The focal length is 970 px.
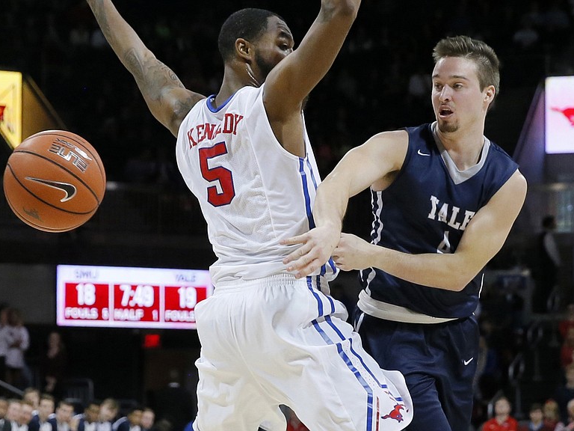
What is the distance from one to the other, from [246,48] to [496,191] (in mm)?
1257

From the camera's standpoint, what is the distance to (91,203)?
5105 millimetres

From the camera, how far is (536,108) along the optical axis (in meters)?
17.2

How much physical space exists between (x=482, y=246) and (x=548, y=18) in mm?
16345

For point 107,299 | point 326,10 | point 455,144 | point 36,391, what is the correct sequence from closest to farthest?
1. point 326,10
2. point 455,144
3. point 36,391
4. point 107,299

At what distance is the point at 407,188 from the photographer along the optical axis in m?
4.22

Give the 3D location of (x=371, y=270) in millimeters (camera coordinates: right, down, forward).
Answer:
(383, 250, 4400)

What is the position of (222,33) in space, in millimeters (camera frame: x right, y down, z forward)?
(-287, -809, 4292)

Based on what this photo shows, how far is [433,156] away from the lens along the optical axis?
4284 mm

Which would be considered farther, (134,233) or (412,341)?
(134,233)

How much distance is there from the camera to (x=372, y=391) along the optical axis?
3.74 m

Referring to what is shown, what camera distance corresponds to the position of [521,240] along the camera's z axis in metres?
16.6

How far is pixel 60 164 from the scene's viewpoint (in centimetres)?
502

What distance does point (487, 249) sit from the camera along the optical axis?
411cm

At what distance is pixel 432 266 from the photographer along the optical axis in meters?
4.01

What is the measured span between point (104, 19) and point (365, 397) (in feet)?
8.16

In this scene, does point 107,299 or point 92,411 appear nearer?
point 92,411

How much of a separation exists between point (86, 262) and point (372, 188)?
12.6m

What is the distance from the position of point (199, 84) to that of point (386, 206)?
1493cm

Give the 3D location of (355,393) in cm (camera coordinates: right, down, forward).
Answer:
(26, 69, 372)

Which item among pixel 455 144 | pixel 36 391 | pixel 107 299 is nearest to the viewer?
pixel 455 144

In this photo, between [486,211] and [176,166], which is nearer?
[486,211]

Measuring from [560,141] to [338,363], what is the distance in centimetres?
1401
